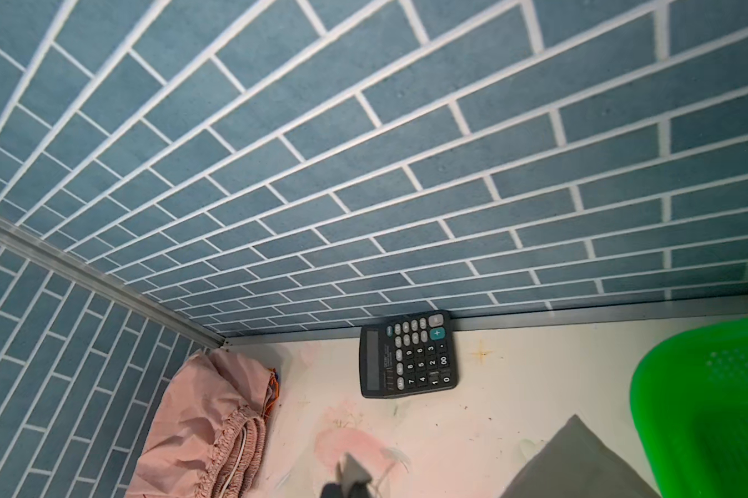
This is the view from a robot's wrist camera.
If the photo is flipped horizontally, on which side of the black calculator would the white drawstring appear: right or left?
right
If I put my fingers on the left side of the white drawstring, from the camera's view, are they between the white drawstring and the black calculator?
no
